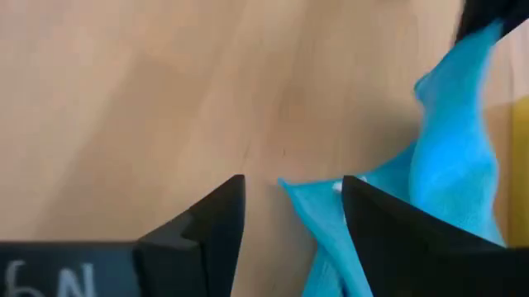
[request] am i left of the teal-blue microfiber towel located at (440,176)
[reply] yes
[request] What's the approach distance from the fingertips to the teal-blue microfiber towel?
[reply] Approximately 4.6 cm.
